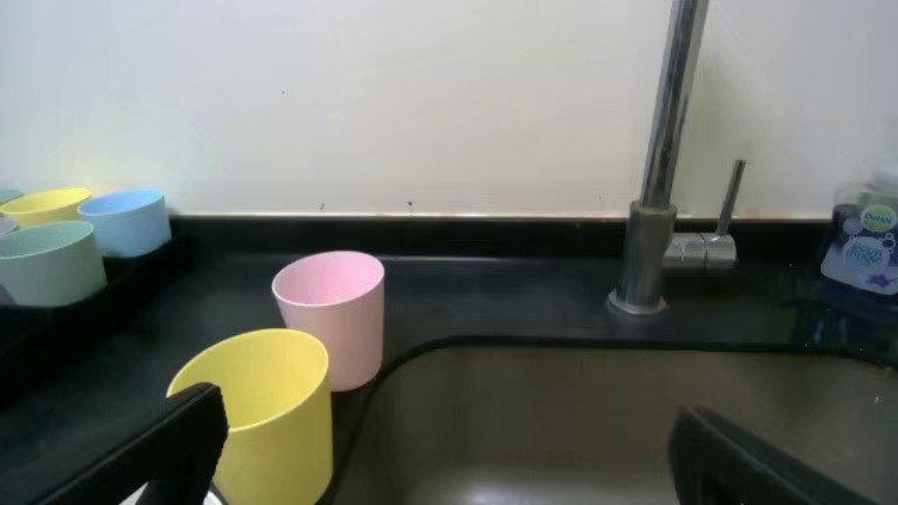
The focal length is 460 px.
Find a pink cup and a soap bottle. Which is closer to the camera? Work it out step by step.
Pink cup: pixel (333, 316), depth ~ 29.6 cm
Soap bottle: pixel (863, 230), depth ~ 39.4 cm
Comparison: 29.6 < 39.4
Answer: pink cup
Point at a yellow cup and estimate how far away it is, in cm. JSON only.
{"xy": [260, 407], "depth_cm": 26.4}
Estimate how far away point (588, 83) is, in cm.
43.9
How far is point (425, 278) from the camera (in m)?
0.478
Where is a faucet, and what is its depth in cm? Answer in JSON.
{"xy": [660, 167], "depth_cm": 36.2}
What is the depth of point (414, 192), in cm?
50.2
